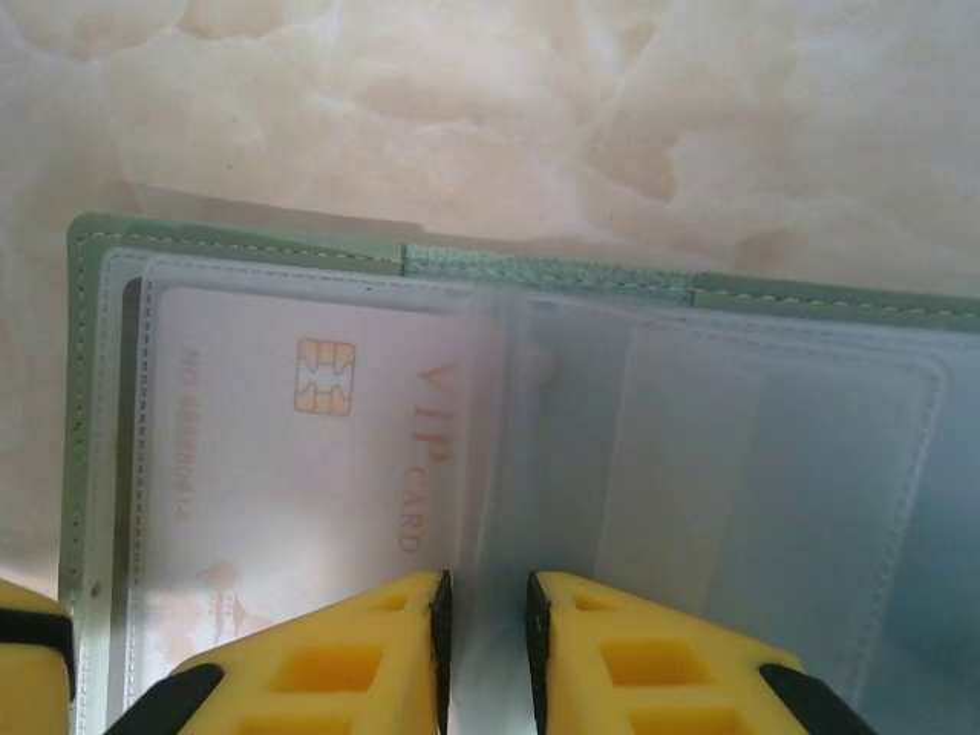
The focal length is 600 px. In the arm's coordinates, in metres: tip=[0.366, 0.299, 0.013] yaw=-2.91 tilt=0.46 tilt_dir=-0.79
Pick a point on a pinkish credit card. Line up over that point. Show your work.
Pinkish credit card: pixel (293, 460)
Going straight down, the gripper lands at: (494, 601)
Error right in the picture ~ -0.031 m
Error up in the picture ~ 0.022 m
Picture right, in the arm's axes = (cos(yaw), sin(yaw)) = (cos(-2.91), sin(-2.91)) = (-0.973, -0.230)
Picture up, in the arm's axes = (-sin(yaw), cos(yaw)) = (0.230, -0.973)
Move = error right * picture right + error up * picture up = -0.031 * (-0.973, -0.230) + 0.022 * (0.230, -0.973) = (0.035, -0.014) m
Target = tip + move = (0.366, 0.299) + (0.035, -0.014) = (0.401, 0.285) m
Length of the move = sqrt(0.035**2 + (-0.014)**2) = 0.038 m
Lined up before the move (within 0.02 m)? 0.038 >= 0.02, so no
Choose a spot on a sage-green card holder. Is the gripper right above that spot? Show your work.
Sage-green card holder: pixel (230, 245)
Going straight down, the gripper lands at: (494, 601)
Error right in the picture ~ -0.044 m
Error up in the picture ~ 0.056 m
Picture right, in the arm's axes = (cos(yaw), sin(yaw)) = (cos(-2.91), sin(-2.91)) = (-0.973, -0.230)
Picture up, in the arm's axes = (-sin(yaw), cos(yaw)) = (0.230, -0.973)
Move = error right * picture right + error up * picture up = -0.044 * (-0.973, -0.230) + 0.056 * (0.230, -0.973) = (0.056, -0.044) m
Target = tip + move = (0.366, 0.299) + (0.056, -0.044) = (0.422, 0.255) m
Length of the move = sqrt(0.056**2 + (-0.044)**2) = 0.071 m
Lined up (within 0.02 m)? 0.071 >= 0.02, so no
